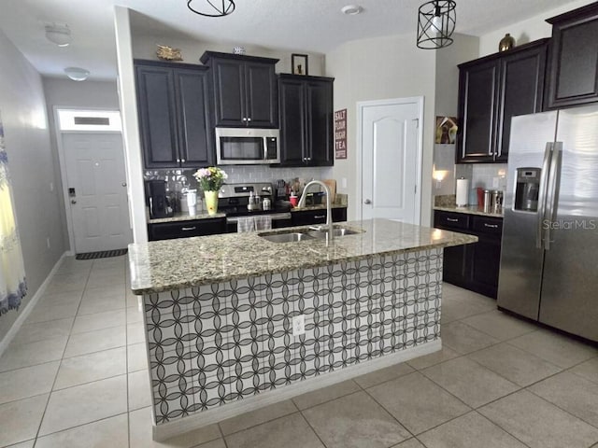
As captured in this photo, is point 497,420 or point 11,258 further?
point 11,258

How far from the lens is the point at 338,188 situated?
15.5ft

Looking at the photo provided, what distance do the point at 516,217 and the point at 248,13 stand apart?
3.02m

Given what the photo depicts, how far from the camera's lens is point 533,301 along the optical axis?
9.96 feet

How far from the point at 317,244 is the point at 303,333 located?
0.56m

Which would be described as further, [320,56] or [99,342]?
[320,56]

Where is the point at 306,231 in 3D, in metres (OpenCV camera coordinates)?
(0.05, 0.05, 2.76)

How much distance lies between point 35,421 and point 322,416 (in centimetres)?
165

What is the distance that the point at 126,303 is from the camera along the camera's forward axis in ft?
12.5

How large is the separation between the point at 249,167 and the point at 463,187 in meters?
2.57

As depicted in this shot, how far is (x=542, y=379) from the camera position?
92.7 inches

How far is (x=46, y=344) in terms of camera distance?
2961mm

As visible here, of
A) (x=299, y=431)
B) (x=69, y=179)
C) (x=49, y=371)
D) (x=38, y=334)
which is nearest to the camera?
(x=299, y=431)

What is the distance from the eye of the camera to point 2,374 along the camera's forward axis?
8.34 feet

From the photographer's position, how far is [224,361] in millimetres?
2012

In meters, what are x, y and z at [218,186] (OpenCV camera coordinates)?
(-0.89, -0.42, 3.95)

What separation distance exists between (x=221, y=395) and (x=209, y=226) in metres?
2.10

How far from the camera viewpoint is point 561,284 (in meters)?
2.83

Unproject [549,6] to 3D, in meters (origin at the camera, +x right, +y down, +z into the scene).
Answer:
(2.28, -1.98, 3.27)

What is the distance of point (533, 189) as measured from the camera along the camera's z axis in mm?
2994

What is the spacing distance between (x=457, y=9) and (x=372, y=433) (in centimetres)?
358

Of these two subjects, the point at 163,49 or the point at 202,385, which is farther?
the point at 163,49

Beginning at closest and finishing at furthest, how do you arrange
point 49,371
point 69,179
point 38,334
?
point 49,371, point 38,334, point 69,179
